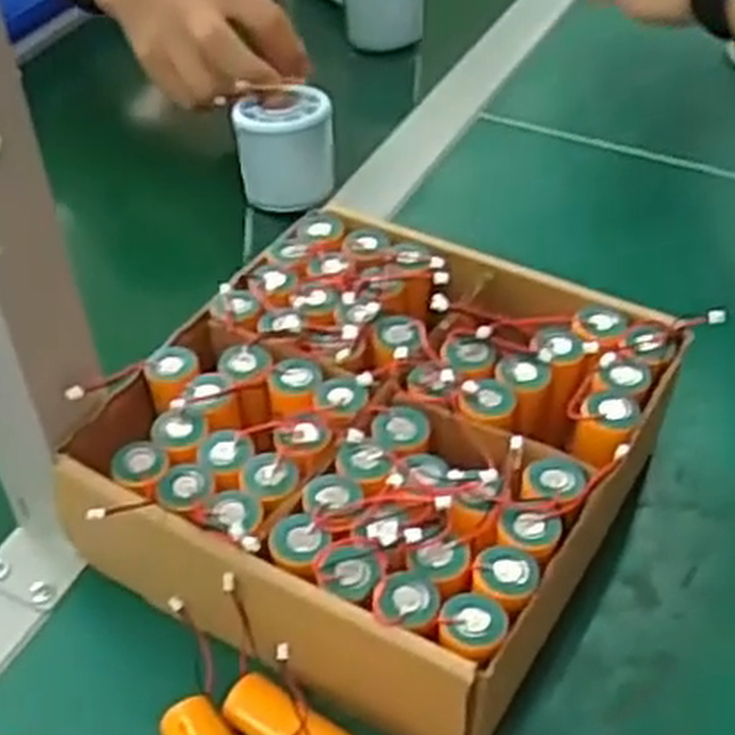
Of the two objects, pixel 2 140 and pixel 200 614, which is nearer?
pixel 2 140

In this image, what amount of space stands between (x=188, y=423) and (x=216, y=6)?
325 millimetres

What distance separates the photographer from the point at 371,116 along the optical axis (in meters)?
0.872

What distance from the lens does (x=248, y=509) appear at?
14.70 inches

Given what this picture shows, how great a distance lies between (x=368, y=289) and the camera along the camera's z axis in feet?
1.512

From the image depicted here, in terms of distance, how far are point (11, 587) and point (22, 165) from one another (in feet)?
0.625

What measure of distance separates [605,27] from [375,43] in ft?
0.628

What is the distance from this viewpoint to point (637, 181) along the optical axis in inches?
28.26

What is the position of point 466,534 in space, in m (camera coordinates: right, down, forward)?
(0.035, 0.059, 0.370)

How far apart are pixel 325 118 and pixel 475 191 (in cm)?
19.3

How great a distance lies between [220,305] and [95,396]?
0.071 m

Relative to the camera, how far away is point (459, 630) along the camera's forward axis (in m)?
0.338

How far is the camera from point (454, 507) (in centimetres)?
37.2

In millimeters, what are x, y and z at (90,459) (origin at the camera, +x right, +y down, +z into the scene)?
(-112, 37, 417)

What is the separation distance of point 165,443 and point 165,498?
2.9cm

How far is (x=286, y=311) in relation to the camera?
450 mm

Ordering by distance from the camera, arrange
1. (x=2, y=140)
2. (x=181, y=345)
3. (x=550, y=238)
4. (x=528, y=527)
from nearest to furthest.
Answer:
(x=2, y=140), (x=528, y=527), (x=181, y=345), (x=550, y=238)

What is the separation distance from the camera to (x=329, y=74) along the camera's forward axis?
0.876 metres

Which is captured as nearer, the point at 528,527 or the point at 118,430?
the point at 528,527

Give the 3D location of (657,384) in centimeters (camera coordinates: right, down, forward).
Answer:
(11.3, 0.7, 42.0)

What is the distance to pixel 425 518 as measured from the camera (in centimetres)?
36.6

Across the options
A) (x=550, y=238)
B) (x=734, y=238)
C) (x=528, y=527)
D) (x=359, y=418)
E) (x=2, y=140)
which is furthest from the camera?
(x=550, y=238)

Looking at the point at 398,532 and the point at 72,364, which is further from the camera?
the point at 72,364
